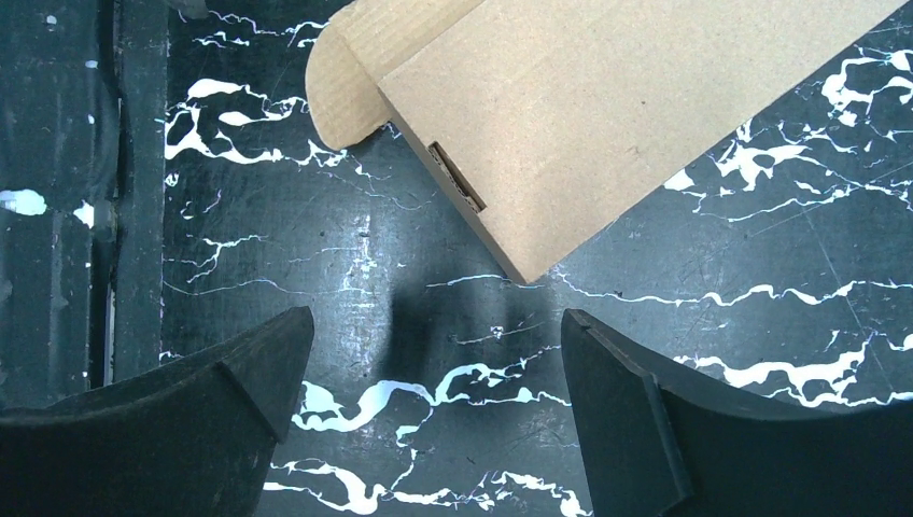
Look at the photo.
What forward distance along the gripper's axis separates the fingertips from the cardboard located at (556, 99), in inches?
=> 2.6 inches
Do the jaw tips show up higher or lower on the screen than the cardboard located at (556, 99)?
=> lower
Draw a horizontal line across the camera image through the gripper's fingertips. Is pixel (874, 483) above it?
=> no
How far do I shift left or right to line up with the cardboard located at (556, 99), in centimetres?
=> 4.4 centimetres to the right
